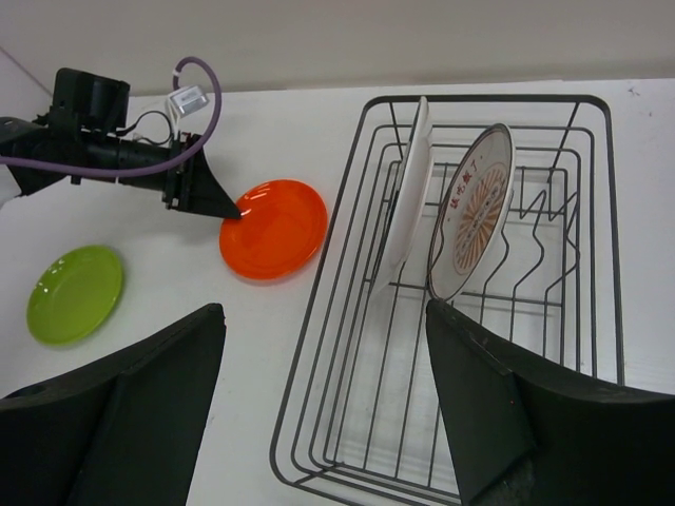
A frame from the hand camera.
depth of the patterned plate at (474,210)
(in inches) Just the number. 16.4
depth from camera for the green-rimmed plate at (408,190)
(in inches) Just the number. 12.8
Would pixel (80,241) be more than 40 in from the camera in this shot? No.
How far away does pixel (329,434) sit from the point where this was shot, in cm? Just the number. 43.0
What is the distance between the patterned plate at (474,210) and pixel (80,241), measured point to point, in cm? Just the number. 58.3
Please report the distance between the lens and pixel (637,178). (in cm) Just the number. 47.7
